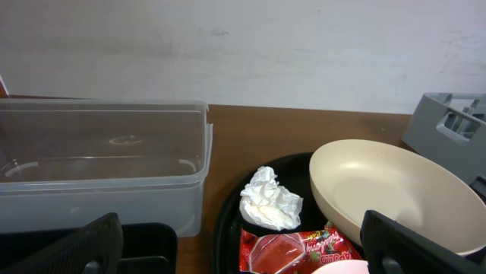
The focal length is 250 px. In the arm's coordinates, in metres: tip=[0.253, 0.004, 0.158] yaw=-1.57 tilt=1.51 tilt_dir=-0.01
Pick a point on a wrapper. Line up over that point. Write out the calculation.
Wrapper: at (292, 250)
Going straight down, the gripper lands: below the picture
Offset right in the picture ≈ 0.056 m
Offset up in the picture ≈ 0.089 m
Picture right, in the arm's axes = (cos(yaw), sin(yaw)) = (cos(-1.57), sin(-1.57)) = (0.001, -1.000)
Picture up, in the arm's axes = (-sin(yaw), cos(yaw)) = (1.000, 0.001)
Move = offset right × picture right + offset up × picture up = 0.056 × (0.001, -1.000) + 0.089 × (1.000, 0.001) = (0.089, -0.056) m
Target = tip + move = (0.253, 0.004) + (0.089, -0.056) = (0.342, -0.052) m
Length of the move = √(0.089² + (-0.056)²) = 0.105 m
Lined up before moving (within 0.02 m)? 0.105 ≥ 0.02, so no
